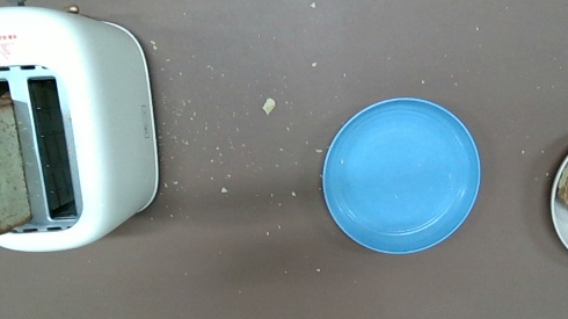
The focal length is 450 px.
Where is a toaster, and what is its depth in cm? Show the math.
Pixel: (72, 71)
Edges: (35, 7), (72, 247)
Span in the image = sqrt((72 - 35)^2 + (247 - 7)^2) = 243 px
Actual span ≈ 21.6 cm
Depth = focal length * actual span / span in the image = 450 * 21.6 / 243 = 40.0 cm
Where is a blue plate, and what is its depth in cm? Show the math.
Pixel: (401, 167)
Edges: (322, 176), (479, 176)
Span in the image = 479 - 322 = 157 px
Actual span ≈ 20.0 cm
Depth = focal length * actual span / span in the image = 450 * 20.0 / 157 = 57.3 cm
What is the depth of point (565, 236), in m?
0.591
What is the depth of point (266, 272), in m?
0.602
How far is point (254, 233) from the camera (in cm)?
59.2
